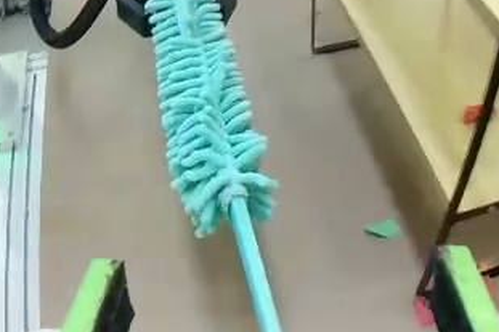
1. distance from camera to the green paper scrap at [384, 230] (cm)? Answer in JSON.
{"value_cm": 61.4}
